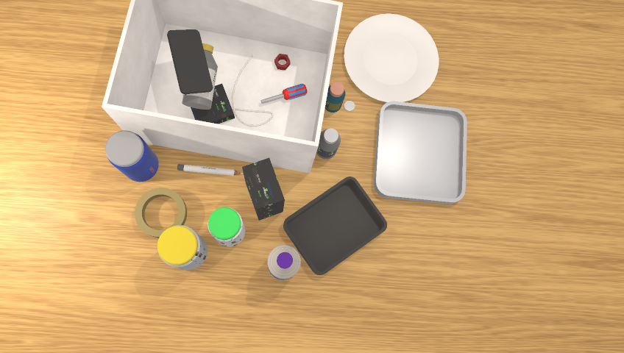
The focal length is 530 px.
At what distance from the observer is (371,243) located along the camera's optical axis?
45.78 inches

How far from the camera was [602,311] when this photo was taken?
1169 mm

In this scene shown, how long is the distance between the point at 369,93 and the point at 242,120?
299 mm

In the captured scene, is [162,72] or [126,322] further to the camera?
[162,72]

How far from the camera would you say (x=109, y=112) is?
987 millimetres

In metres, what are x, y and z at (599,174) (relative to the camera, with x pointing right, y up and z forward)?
(0.674, 0.004, 1.239)

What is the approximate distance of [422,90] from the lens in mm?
1236

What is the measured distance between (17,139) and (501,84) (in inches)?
43.87

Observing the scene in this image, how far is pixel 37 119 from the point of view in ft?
3.827

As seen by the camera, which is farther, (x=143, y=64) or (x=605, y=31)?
(x=605, y=31)

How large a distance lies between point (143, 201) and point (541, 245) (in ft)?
2.901

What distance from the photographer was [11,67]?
1.188 meters

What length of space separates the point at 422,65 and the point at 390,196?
0.334m

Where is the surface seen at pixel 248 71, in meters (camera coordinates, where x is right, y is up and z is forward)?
(-0.148, 0.243, 1.225)

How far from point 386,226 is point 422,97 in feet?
1.076

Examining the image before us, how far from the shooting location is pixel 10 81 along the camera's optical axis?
118.1cm

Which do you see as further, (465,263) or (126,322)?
(465,263)

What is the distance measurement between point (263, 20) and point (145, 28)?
247mm

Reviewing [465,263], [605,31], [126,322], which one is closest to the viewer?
[126,322]

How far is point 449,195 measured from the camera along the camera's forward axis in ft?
3.927

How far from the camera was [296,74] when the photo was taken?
4.044ft

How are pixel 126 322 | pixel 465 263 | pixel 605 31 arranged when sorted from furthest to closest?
pixel 605 31 → pixel 465 263 → pixel 126 322

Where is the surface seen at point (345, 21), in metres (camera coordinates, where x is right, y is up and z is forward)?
(0.081, 0.374, 1.275)
